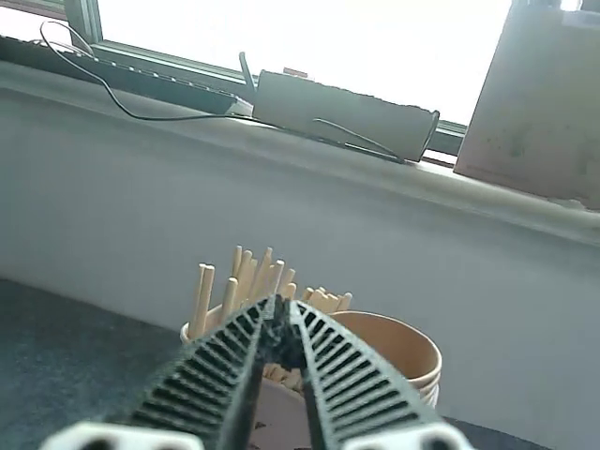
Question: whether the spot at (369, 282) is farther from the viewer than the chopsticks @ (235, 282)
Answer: Yes

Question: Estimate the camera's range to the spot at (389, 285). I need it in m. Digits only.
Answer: 0.477

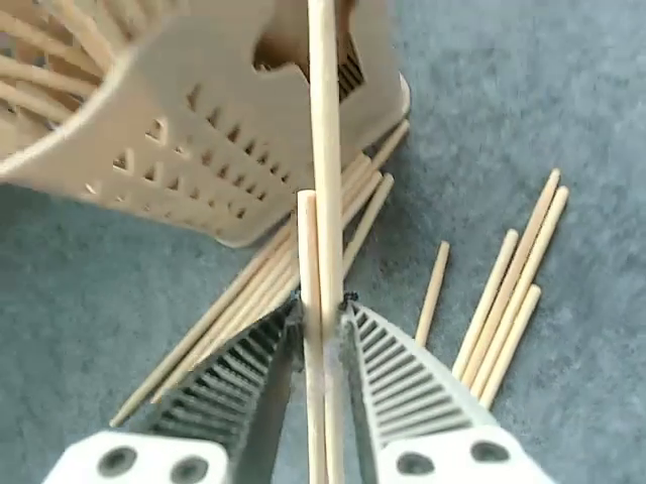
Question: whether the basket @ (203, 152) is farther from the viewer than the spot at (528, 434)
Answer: No

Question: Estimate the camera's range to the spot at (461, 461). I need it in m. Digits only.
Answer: 0.073

